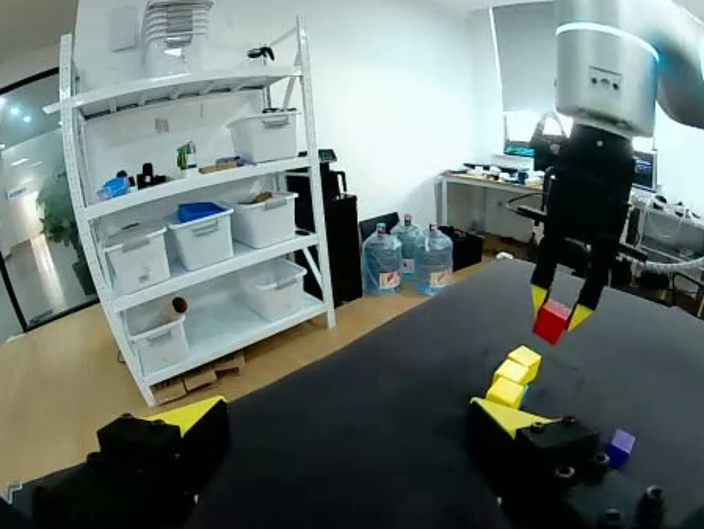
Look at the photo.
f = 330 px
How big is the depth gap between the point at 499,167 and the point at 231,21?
About 1.19 meters

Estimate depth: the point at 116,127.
About 1.26 meters

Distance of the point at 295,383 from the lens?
About 0.44 meters

